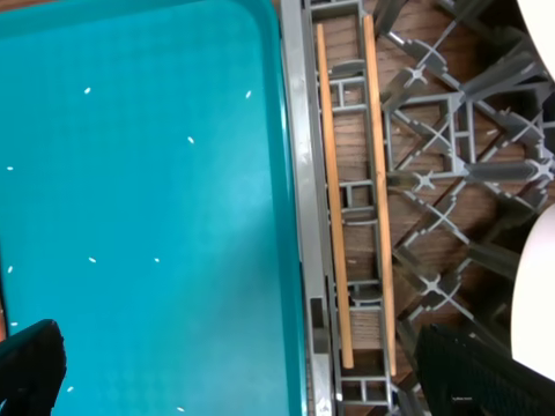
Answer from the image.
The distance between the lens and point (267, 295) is 295 mm.
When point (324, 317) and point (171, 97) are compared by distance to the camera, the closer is point (324, 317).
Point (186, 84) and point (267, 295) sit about 176 mm from each other.
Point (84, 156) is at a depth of 299 mm.
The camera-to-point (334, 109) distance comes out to 265 mm.
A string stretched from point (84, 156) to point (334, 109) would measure 204 mm.
